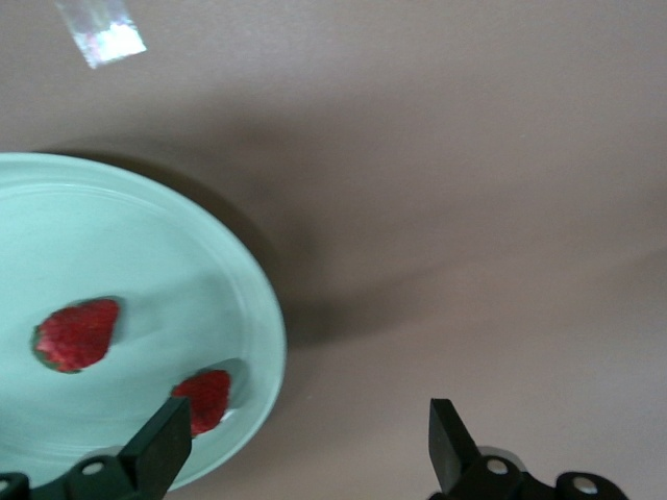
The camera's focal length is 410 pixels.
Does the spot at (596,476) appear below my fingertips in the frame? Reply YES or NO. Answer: YES
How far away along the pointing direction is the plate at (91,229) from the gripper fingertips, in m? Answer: 0.031
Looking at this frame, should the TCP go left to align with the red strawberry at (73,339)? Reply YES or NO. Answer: YES
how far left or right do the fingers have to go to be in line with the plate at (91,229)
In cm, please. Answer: left: 10.6
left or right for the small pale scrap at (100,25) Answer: left
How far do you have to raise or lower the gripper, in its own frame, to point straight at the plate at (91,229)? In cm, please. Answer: up: 7.1
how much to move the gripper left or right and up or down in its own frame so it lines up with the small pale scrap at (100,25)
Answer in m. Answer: left: 0.087, up: 0.156
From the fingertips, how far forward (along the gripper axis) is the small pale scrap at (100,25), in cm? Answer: 1.4
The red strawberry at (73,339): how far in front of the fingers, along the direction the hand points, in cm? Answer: 2.4
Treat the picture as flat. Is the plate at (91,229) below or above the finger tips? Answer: above
